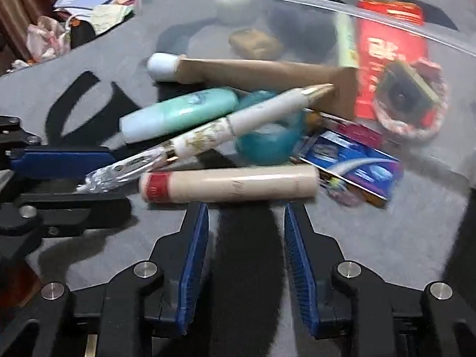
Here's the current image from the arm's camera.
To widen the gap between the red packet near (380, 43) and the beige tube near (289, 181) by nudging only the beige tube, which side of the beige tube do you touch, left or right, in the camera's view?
right
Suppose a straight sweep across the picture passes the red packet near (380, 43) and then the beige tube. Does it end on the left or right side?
left
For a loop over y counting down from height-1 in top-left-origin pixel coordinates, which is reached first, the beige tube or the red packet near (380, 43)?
the beige tube
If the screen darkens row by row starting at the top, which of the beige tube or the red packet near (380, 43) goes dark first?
the red packet
